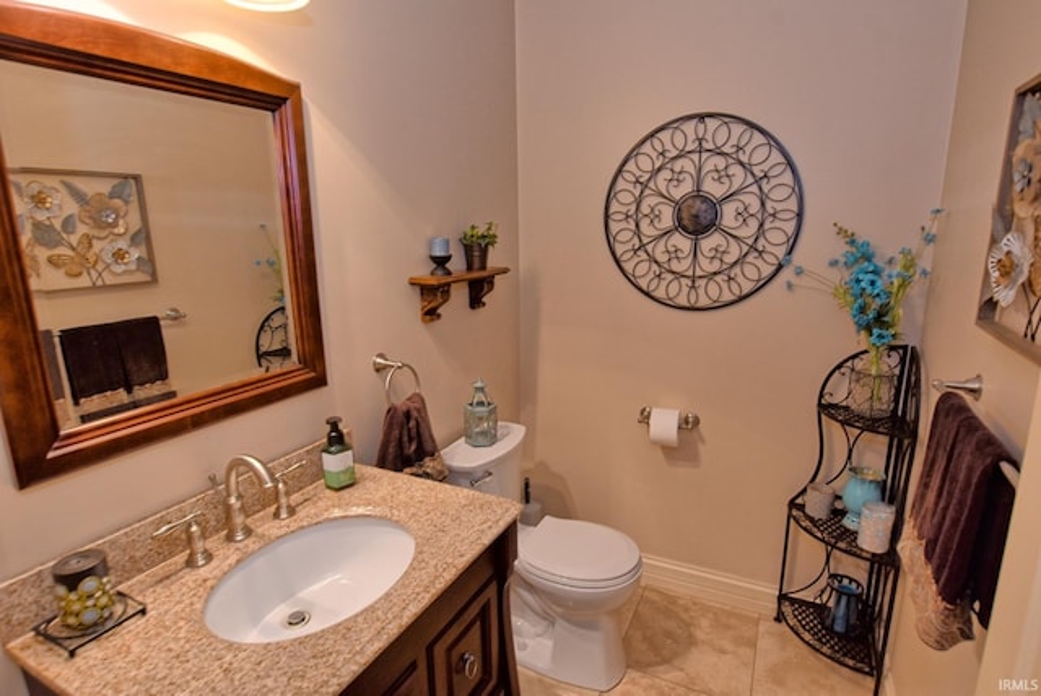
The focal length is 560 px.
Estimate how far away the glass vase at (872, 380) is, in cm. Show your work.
Edges: (870, 353), (870, 417)
True span ~ 21.3 cm
Span in the image = 417 - 353 = 64 px
Distance = focal length * true span / span in the image = 560 * 21.3 / 64 = 186.4 cm
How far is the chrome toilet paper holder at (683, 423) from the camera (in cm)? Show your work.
Edges: (638, 415), (700, 423)
True span ~ 25.3 cm
Span in the image = sqrt((700 - 638)**2 + (423 - 415)**2) = 63 px
Distance = focal length * true span / span in the image = 560 * 25.3 / 63 = 224.9 cm
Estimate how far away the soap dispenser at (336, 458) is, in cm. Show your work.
Edges: (332, 416), (340, 490)
True span ~ 18.8 cm
Span in the image = sqrt((340 - 332)**2 + (490 - 416)**2) = 74 px
Distance = focal length * true span / span in the image = 560 * 18.8 / 74 = 142.3 cm
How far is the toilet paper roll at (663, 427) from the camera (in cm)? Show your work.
Edges: (663, 408), (663, 446)
True span ~ 15.3 cm
Span in the image = 446 - 408 = 38 px
Distance = focal length * true span / span in the image = 560 * 15.3 / 38 = 225.5 cm
